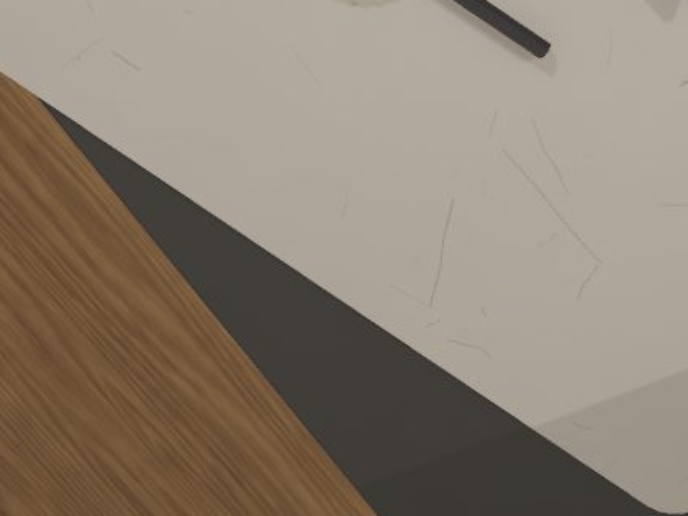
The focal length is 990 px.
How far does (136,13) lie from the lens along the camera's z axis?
310mm

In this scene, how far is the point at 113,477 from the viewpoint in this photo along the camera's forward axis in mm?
1426

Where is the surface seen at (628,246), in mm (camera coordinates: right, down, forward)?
(92, -4, 327)

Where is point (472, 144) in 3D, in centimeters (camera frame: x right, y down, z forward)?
(4.1, -3.6, 31.7)

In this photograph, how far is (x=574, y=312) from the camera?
0.34 metres

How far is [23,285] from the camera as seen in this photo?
128.7 centimetres

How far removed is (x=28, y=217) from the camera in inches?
48.67

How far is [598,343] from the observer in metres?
0.35

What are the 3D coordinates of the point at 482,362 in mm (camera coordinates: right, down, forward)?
(49, 37, 355)

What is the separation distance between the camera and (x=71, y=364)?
4.391 feet

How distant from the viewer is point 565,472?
37.6cm

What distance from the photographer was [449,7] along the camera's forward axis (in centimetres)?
29.8
